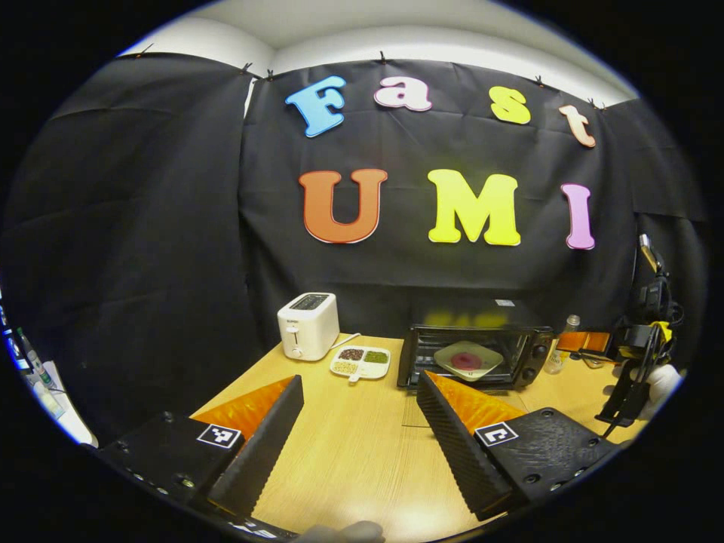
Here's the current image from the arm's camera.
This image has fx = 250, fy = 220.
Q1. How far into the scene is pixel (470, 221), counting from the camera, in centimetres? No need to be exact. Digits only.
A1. 72

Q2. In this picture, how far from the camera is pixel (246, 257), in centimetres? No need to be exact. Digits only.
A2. 79

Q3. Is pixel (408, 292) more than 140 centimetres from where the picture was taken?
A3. no

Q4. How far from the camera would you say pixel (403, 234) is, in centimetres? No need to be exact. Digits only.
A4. 77

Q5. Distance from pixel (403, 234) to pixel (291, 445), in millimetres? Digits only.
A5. 714

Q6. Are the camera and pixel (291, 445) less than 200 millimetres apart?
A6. no

